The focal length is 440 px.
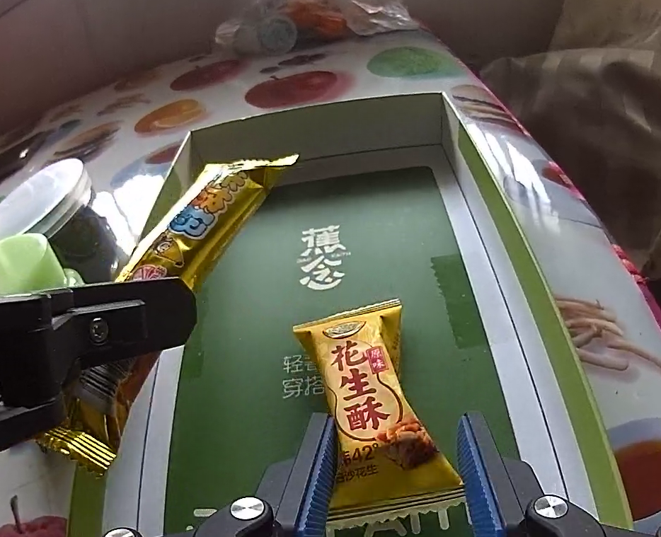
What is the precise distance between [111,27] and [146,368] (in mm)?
624

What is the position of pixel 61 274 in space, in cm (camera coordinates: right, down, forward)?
(-10.8, 0.0, 15.2)

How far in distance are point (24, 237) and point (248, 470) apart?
13.1 cm

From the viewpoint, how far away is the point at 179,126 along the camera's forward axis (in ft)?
1.14

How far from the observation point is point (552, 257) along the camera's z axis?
0.17 m

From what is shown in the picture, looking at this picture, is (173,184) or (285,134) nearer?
(173,184)

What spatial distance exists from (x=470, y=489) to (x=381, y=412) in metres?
0.03

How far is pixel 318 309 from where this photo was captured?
0.17 metres

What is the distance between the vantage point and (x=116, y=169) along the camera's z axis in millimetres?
316

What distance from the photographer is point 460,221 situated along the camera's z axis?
0.20 m

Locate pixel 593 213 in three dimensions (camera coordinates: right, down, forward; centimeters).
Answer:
(13.1, -3.1, 19.2)

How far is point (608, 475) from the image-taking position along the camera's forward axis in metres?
0.08

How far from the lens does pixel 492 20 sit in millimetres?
538

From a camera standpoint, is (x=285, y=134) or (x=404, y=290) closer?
(x=404, y=290)

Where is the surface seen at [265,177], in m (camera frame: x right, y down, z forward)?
(-0.024, -0.034, 0.158)

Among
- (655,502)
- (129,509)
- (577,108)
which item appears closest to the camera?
(655,502)

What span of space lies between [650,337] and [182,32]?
0.64m

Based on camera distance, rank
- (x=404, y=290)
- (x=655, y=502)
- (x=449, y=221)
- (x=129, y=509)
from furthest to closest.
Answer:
(x=449, y=221)
(x=404, y=290)
(x=129, y=509)
(x=655, y=502)

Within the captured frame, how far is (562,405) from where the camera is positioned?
0.401ft

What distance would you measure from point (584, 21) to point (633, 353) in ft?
1.86

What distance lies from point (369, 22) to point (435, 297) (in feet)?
1.15

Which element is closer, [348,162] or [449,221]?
[449,221]

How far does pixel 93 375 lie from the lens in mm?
95
